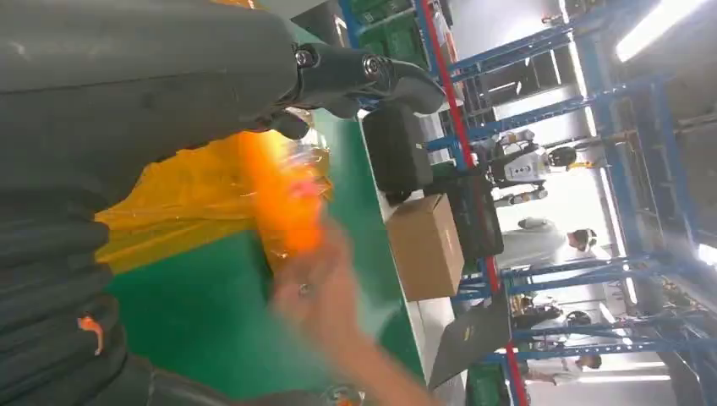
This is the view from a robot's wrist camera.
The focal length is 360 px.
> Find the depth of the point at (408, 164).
Roughly 33.6 inches from the viewpoint.
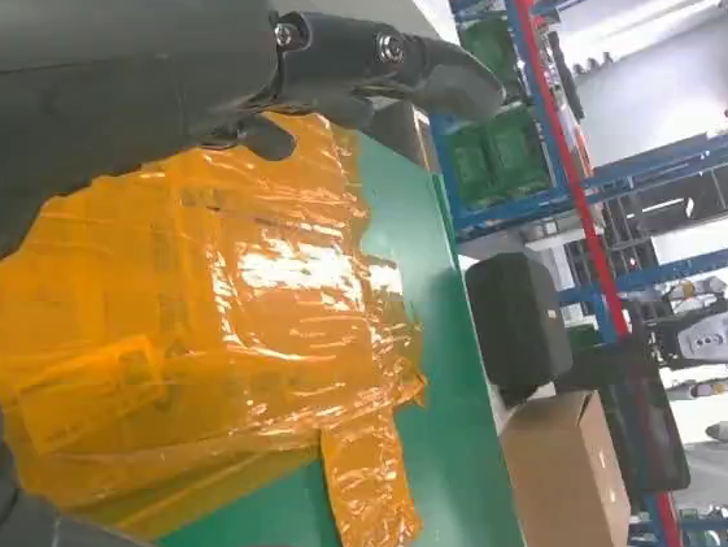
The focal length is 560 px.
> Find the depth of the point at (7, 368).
Roughly 9.1 inches from the viewpoint.
